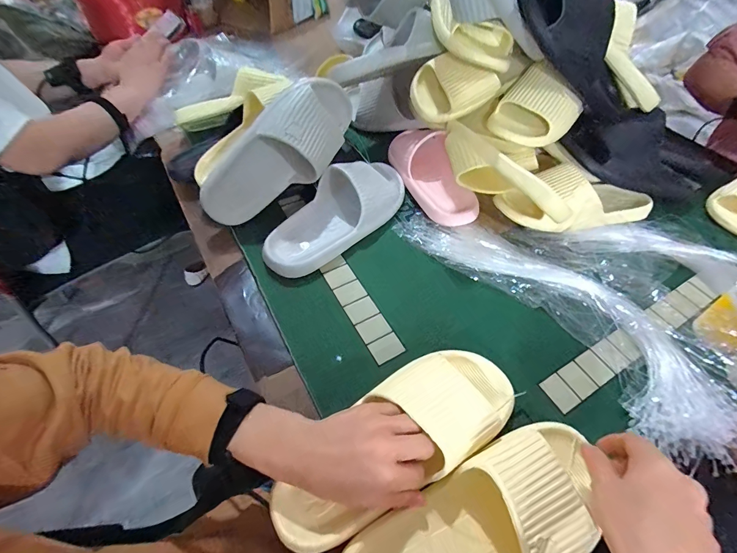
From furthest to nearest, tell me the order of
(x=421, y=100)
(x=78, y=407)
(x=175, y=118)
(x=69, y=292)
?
(x=69, y=292) > (x=175, y=118) > (x=421, y=100) > (x=78, y=407)

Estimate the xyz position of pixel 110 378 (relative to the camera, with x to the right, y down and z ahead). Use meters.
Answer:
(-0.221, 0.087, 0.298)

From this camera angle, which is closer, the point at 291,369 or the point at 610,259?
the point at 291,369

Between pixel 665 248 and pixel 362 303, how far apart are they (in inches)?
17.87

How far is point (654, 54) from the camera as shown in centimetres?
163.2

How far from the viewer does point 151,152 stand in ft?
2.345

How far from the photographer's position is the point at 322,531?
303 millimetres

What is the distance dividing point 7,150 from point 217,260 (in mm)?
389

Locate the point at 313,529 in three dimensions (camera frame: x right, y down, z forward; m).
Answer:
(-0.048, 0.221, 0.304)

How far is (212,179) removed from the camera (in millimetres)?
493

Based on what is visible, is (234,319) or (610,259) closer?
(234,319)

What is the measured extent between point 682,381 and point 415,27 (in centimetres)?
59.0

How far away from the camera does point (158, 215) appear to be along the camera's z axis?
0.814 metres

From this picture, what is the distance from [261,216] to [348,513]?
15.95 inches

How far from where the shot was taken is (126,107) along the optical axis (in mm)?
774

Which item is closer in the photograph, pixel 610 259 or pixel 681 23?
pixel 610 259

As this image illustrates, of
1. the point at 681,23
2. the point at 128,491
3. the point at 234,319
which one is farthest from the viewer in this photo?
the point at 681,23

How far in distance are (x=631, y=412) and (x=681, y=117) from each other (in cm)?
196.8

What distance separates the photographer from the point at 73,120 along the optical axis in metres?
0.555

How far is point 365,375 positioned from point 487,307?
19.2 centimetres

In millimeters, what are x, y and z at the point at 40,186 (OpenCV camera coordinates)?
(-630, -173, 666)

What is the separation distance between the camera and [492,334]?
449mm

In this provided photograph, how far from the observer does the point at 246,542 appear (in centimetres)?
35.7
